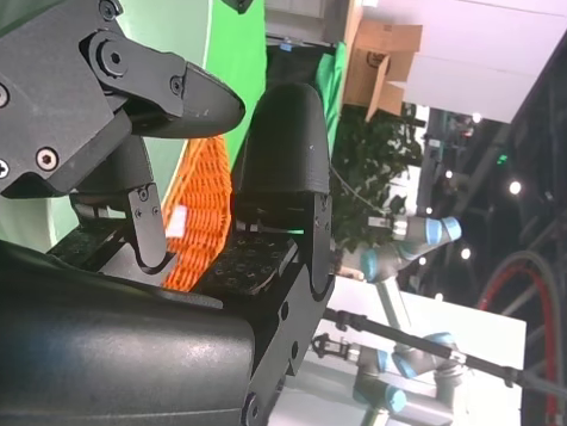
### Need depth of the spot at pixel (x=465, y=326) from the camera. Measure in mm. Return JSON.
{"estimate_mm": 2061}

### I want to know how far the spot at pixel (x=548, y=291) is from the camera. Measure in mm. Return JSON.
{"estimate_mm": 4394}

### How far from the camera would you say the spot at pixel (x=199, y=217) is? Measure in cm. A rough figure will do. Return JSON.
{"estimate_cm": 51}

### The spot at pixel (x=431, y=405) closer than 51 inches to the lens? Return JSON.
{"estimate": false}

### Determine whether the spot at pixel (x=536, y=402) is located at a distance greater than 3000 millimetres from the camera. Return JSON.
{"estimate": true}

